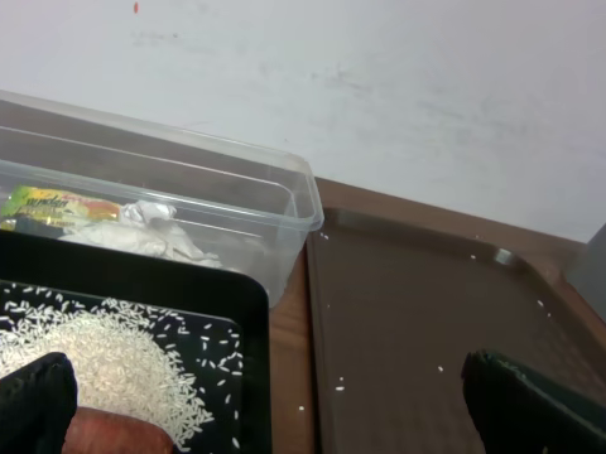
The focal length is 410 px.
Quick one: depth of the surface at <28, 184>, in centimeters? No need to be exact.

The depth is 26 centimeters.

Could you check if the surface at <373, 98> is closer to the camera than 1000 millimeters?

yes

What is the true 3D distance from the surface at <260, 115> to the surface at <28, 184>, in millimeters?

Looks like 372 millimeters.

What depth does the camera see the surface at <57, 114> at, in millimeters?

The camera is 363 millimeters from the surface at <57, 114>.

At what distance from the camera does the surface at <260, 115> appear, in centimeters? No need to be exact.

Close to 59 centimeters.

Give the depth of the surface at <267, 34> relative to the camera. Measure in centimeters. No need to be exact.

It's 53 centimeters away.

